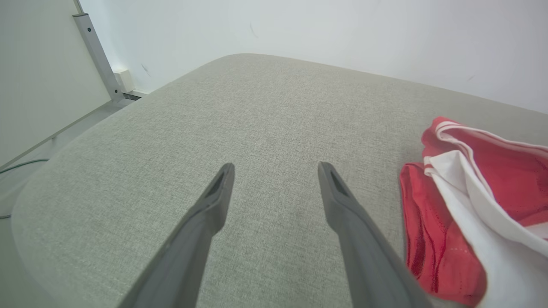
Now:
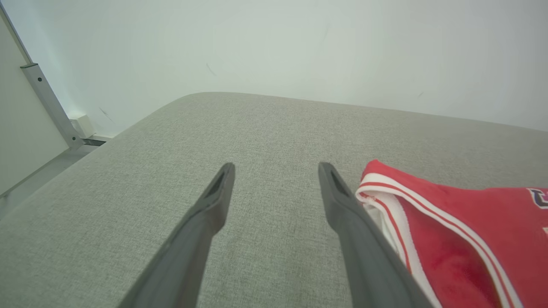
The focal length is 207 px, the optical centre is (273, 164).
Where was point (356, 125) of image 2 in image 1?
[408, 96]
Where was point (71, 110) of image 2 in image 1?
[115, 64]
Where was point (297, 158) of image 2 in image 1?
[348, 118]
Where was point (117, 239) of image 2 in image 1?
[179, 167]
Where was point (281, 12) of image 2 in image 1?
out of view
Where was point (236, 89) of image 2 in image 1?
[278, 55]
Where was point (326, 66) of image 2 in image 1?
[376, 37]
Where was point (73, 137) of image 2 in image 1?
[116, 90]
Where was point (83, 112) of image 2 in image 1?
[125, 66]
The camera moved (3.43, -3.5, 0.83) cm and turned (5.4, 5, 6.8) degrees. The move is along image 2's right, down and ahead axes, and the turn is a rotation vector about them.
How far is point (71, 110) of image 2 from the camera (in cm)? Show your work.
Match in image 1: (115, 64)
Lens distortion: too large to triangulate
Depth ≈ 74.2 cm
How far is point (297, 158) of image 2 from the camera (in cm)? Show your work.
Match in image 1: (348, 118)
Lens distortion: small
With the camera's turn undone = (348, 118) rotated by (-5.4, -5, -6.8) degrees = (323, 132)
Shift in x = 323 − 297 = 26 px
Pixels from centre = 323 − 273 = 50 px
Depth = (focal length × move right − pixels from centre × move ahead) / shift = (207 × 3.43 − 50 × 0.83) / 26 = (710.01 − 41.5) / 26 = 668.51 / 26 = 25.7 cm
